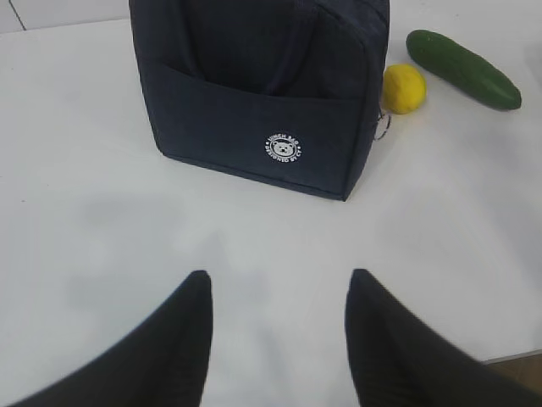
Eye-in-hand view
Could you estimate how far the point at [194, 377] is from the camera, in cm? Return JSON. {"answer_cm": 9.8}
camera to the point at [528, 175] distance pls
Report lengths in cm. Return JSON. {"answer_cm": 44.6}
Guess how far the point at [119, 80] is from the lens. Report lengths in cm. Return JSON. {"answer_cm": 56.0}
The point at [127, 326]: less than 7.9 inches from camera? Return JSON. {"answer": false}
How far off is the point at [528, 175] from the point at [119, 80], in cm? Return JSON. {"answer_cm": 50.6}
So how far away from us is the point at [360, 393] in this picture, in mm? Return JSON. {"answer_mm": 104}
